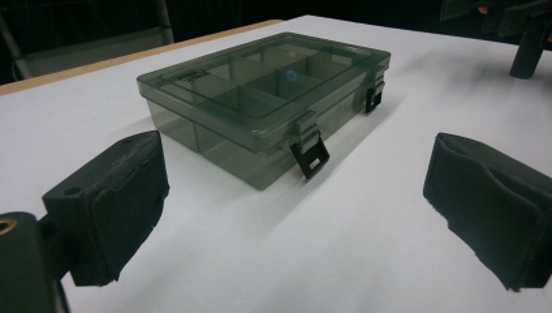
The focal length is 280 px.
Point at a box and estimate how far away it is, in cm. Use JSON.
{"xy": [261, 98], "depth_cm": 21.1}
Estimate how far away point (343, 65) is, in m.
0.26
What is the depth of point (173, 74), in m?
0.24
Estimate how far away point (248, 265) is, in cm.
14.3
